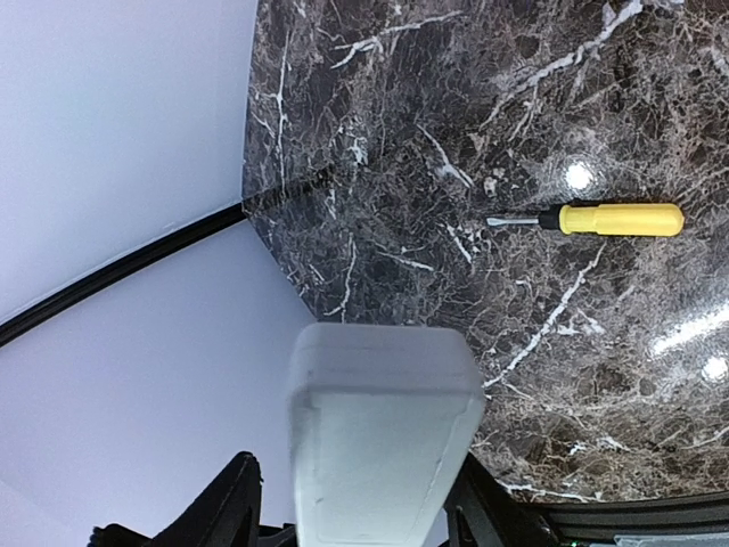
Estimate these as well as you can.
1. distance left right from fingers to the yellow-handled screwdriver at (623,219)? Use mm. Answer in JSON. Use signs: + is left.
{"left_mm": -159}
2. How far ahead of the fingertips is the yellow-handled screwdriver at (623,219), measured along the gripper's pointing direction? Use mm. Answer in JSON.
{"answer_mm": 125}
